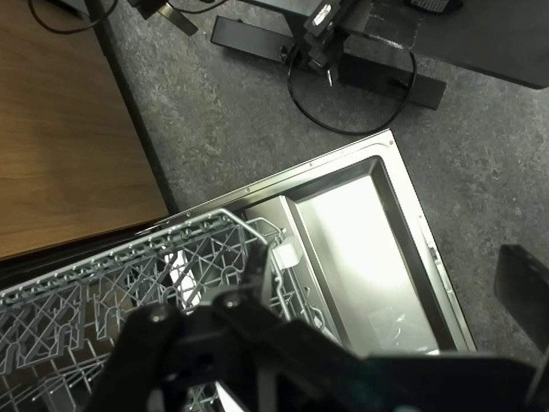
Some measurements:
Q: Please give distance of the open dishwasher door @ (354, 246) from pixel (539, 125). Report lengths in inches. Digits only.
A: 23.5
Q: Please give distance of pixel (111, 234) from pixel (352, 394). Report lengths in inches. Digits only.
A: 35.9
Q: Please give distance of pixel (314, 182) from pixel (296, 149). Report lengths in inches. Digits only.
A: 10.3
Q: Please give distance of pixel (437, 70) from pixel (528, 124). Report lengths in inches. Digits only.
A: 10.9
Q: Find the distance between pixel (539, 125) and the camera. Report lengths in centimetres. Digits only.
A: 105.8
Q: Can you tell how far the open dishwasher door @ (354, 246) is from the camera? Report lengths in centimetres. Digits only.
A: 96.6
